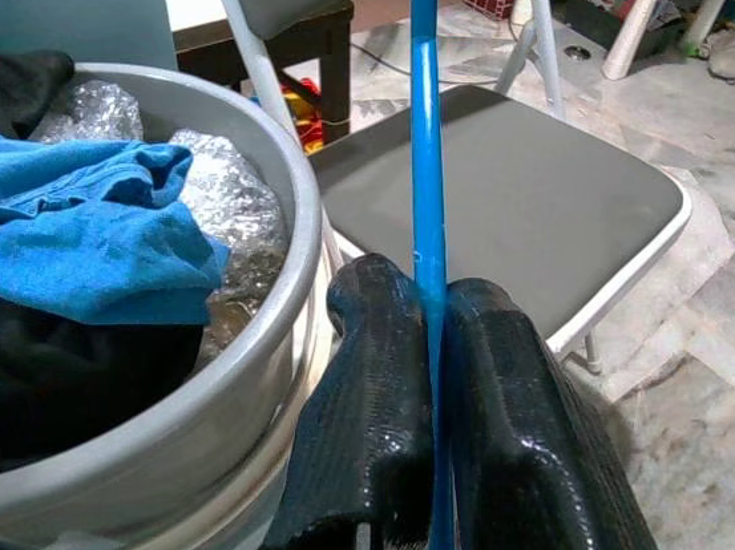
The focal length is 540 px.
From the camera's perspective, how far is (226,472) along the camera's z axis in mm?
339

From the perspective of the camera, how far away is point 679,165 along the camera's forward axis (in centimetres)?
135.2

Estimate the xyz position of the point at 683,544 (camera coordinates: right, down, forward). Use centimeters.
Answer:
(46.4, 39.5, 76.4)

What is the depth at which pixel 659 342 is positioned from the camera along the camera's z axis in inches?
39.33

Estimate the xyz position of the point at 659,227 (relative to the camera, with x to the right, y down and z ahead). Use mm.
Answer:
(333, -54, 602)

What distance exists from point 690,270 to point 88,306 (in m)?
1.205

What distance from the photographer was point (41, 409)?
0.234 metres

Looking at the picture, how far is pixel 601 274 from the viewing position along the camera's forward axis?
55.1 cm

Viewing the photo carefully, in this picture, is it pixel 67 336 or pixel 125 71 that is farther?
pixel 125 71

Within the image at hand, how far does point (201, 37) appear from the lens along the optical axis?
758 mm

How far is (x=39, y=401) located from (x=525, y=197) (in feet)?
1.762

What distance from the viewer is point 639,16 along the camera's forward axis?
150.2cm

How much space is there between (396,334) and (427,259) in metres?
0.031

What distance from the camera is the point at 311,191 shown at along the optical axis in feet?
1.058

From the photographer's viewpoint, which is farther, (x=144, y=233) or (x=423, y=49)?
(x=144, y=233)

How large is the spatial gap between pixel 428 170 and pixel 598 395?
3.058 ft

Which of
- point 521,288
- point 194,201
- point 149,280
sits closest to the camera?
point 149,280
